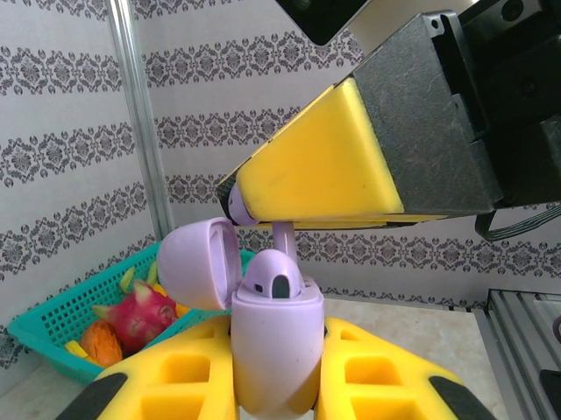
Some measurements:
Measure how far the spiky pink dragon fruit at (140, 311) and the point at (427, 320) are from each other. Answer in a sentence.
Taking depth into account, the spiky pink dragon fruit at (140, 311) and the point at (427, 320) are 19.1 inches apart.
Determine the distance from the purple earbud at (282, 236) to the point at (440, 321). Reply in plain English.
Straight-line distance, the purple earbud at (282, 236) to the point at (440, 321): 23.9 inches.
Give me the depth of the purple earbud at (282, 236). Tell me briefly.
The depth of the purple earbud at (282, 236) is 3.7 inches.
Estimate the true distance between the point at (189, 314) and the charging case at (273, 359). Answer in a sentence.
The point at (189, 314) and the charging case at (273, 359) sit about 18.6 inches from each other.
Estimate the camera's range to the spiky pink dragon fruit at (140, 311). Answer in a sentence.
The camera's distance to the spiky pink dragon fruit at (140, 311) comes out to 21.5 inches.
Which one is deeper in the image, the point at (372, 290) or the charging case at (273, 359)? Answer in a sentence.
Of the charging case at (273, 359) and the point at (372, 290), the one sitting further away is the point at (372, 290).
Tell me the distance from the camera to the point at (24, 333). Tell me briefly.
The scene depth at the point at (24, 333) is 19.5 inches.
